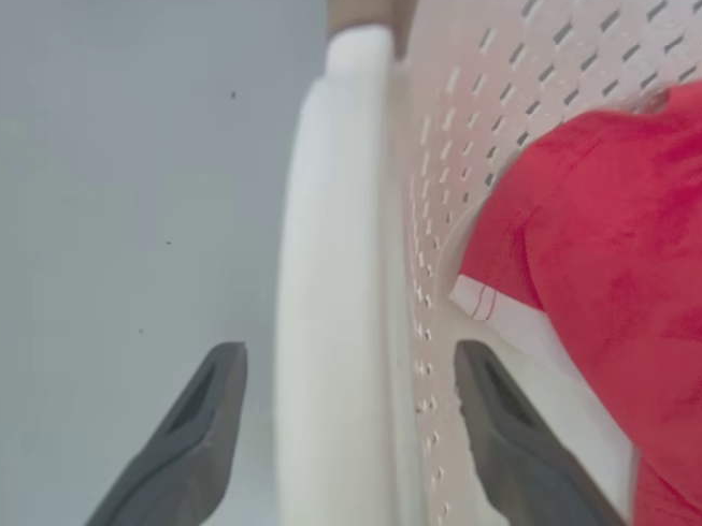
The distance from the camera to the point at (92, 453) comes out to 21.1 centimetres.
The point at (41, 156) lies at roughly 23.3 centimetres from the camera.
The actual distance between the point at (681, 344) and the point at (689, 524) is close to 6.0 centimetres.
